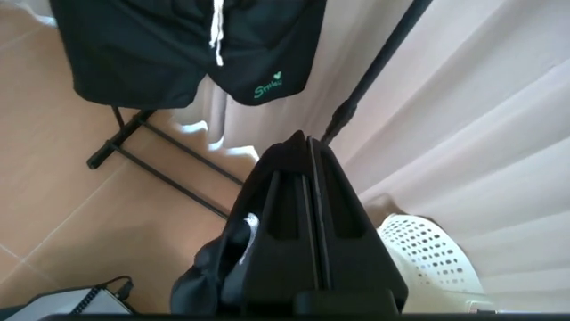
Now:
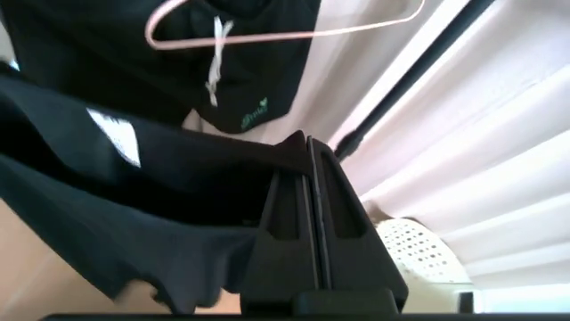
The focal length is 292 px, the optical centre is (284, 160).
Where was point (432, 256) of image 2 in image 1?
[447, 261]
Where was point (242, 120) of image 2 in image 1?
[255, 92]
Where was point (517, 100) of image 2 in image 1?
[536, 84]
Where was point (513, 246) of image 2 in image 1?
[538, 261]
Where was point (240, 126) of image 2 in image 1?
[253, 97]
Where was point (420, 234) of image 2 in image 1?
[437, 236]
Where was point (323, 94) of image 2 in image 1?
[339, 74]
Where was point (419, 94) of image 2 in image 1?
[435, 78]
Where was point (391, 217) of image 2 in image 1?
[406, 213]
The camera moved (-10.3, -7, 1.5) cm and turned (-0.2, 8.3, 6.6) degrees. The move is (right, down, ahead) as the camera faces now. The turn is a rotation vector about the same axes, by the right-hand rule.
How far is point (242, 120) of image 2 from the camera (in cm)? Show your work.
In image 1: (255, 92)
Lens distortion: small
With the camera's turn undone = (255, 92) rotated by (0.2, -8.3, -6.6) degrees = (203, 95)
Shift in x = 203 - 242 = -39 px
Pixels from centre = 203 - 284 = -81 px
Depth = (focal length · move right - pixels from centre · move ahead) / shift = (292 · (-10.3) - (-81) · 1.5) / (-39) = (-3007.6 - (-121.5)) / (-39) = -2886.1 / (-39) = 74.0 cm
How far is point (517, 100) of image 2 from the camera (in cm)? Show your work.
In image 1: (536, 84)
Lens distortion: small
With the camera's turn undone = (536, 84) rotated by (0.2, -8.3, -6.6) degrees = (461, 67)
Shift in x = 461 - 517 = -56 px
Pixels from centre = 461 - 284 = 177 px
Depth = (focal length · move right - pixels from centre · move ahead) / shift = (292 · (-10.3) - 177 · 1.5) / (-56) = (-3007.6 - 265.5) / (-56) = -3273.1 / (-56) = 58.4 cm
